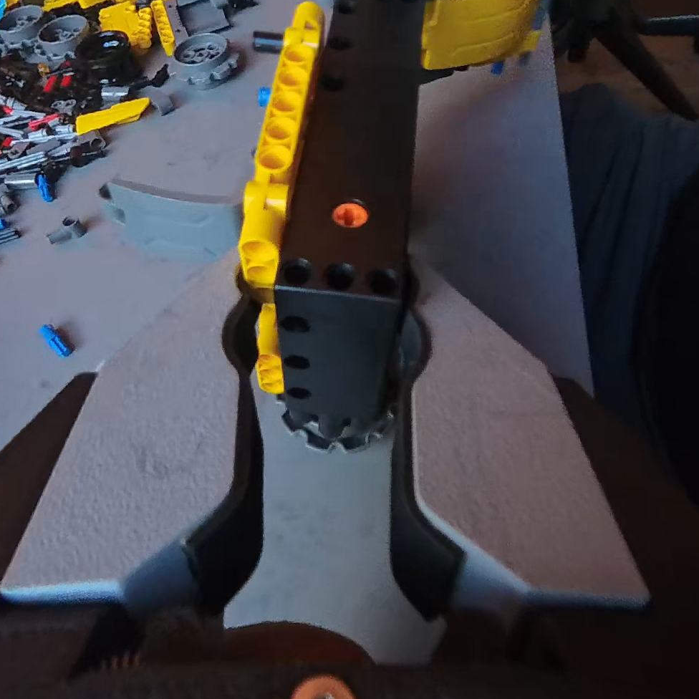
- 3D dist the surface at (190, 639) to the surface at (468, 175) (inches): 9
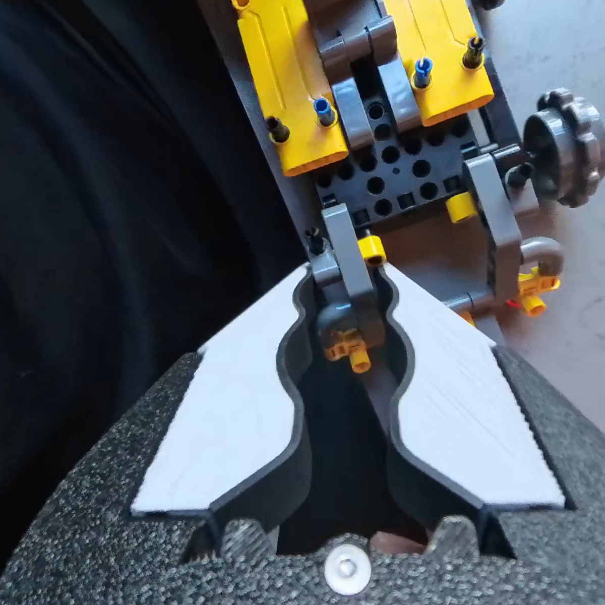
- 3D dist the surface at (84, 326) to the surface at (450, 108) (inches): 6
